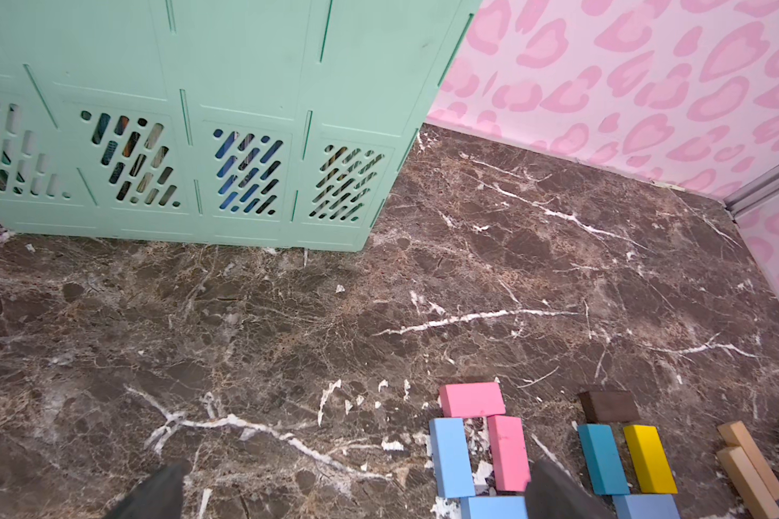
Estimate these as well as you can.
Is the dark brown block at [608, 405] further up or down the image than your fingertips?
Up.
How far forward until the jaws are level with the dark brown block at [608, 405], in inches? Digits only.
9.1
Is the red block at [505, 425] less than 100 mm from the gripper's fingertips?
Nope.
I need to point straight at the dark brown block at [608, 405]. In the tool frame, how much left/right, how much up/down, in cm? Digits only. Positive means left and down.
[-27.8, 20.7]
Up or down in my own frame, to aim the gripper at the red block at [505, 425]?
down
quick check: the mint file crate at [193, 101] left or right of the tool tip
left
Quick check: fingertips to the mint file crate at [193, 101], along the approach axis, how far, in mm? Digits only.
192
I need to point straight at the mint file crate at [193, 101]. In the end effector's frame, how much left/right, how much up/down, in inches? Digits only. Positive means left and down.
[4.2, -3.1]
